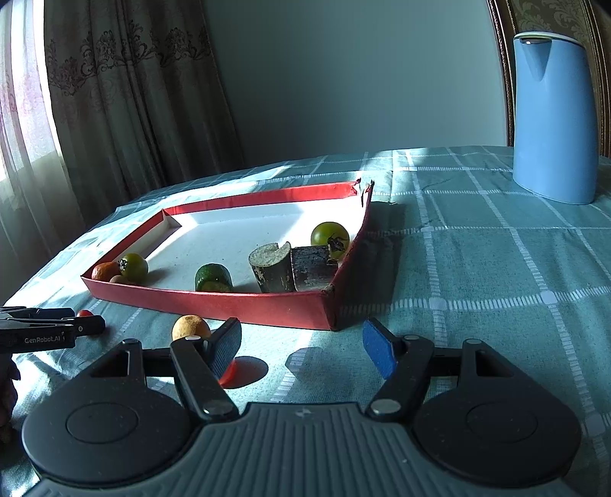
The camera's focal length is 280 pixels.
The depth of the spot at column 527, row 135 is 10.9 inches.
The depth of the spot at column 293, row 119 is 45.7 inches.
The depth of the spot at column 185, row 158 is 43.1 inches.
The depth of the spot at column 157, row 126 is 38.4 inches.
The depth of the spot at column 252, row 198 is 14.6 inches.
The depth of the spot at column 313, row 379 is 6.1 inches.
